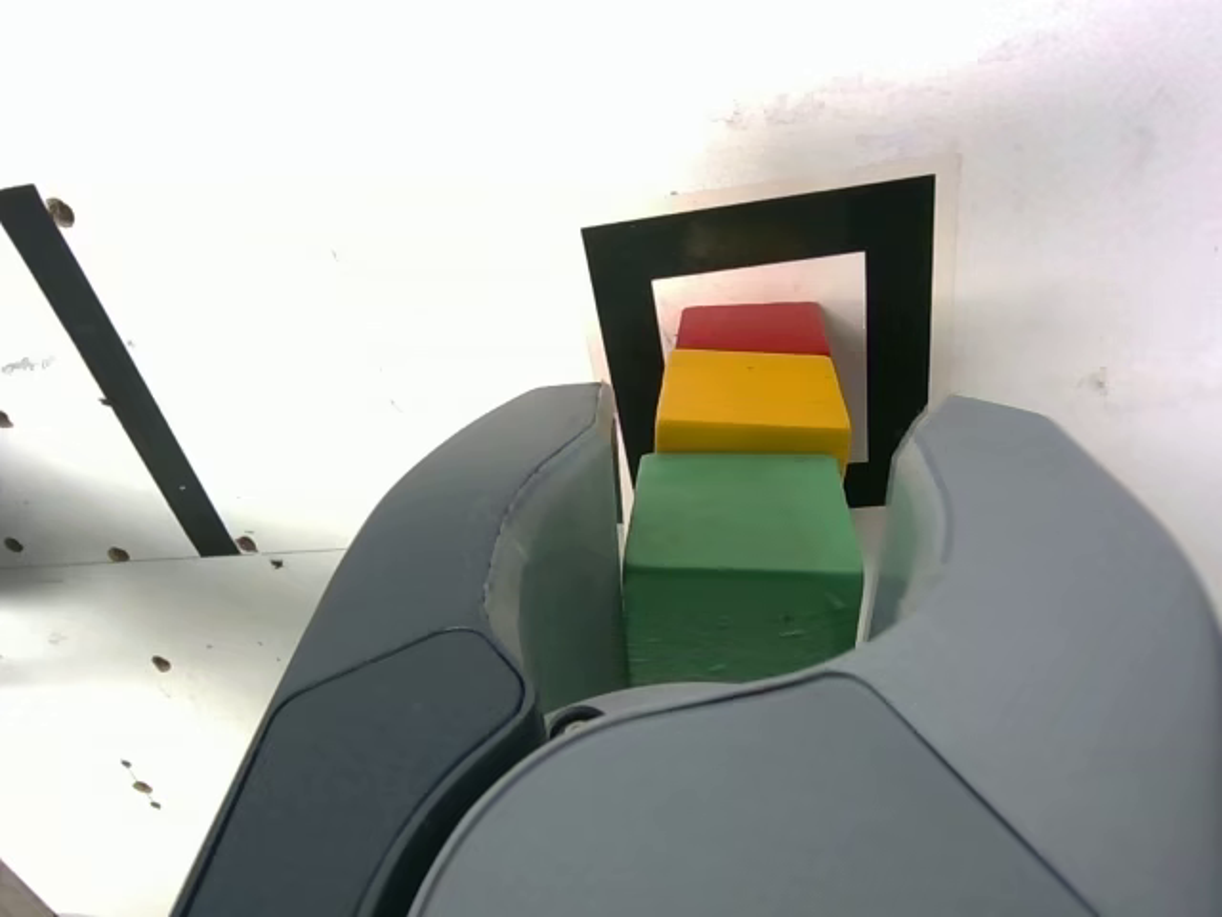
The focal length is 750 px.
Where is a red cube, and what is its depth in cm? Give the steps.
Position in the image: (760, 325)
Endpoints: (681, 322), (824, 329)
Apparent size = sqrt((824 - 681)^2 + (329 - 322)^2) = 143 px
Real size: about 4.1 cm
Depth = focal length * real size / apparent size = 750 * 4.1 / 143 = 21.5 cm
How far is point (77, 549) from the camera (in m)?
0.320
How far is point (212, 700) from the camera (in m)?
0.365
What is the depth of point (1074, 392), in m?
0.222
